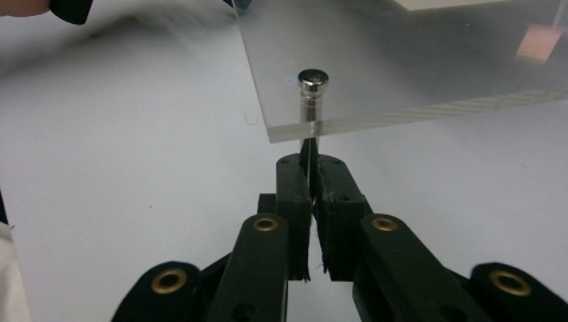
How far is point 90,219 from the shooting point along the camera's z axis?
0.527 feet

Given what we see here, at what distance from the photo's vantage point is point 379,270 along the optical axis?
0.202ft

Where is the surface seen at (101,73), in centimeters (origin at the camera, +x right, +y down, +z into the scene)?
(-14.4, -6.9, 22.9)

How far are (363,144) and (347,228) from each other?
10.6 cm

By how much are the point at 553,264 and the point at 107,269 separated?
8.29 inches

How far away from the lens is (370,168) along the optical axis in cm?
16.5

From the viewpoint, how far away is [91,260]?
0.148 metres

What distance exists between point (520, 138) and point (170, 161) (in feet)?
0.678

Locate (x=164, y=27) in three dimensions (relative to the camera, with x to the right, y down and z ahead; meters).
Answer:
(-0.106, -0.118, 0.256)

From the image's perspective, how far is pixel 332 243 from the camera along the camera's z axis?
0.077m

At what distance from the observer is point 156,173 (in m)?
0.174

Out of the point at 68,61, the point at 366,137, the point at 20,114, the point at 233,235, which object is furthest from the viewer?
the point at 68,61

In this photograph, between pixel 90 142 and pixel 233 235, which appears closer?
pixel 233 235

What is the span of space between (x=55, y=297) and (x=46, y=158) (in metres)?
0.092

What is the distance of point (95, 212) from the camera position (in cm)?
16.3

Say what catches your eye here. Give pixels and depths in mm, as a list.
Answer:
- metal post (311, 91): 81 mm

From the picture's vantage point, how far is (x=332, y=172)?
0.296 feet

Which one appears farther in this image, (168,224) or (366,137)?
(366,137)
